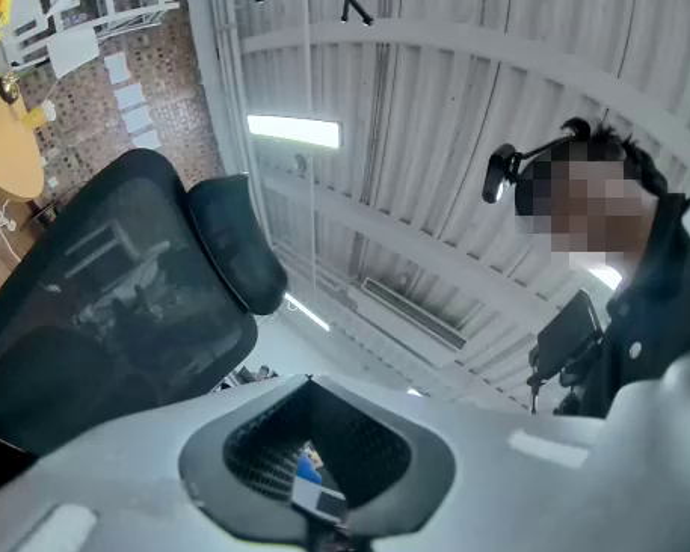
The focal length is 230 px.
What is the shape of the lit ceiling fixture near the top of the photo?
A long rectangle
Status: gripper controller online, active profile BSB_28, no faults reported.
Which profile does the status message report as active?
The active profile is BSB_28.
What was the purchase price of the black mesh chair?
The photo cannot show that
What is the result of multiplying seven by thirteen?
Ninety-one
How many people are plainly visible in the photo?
One person
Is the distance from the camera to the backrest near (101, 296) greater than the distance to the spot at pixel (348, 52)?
No.
